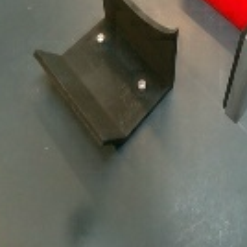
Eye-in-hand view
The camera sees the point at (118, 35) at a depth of 36.6 cm.
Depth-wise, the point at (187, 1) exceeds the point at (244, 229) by 11.7 cm.
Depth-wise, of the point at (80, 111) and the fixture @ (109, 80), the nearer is the point at (80, 111).
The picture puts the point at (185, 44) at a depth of 36.2 cm.
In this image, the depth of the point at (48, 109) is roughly 34.4 cm.
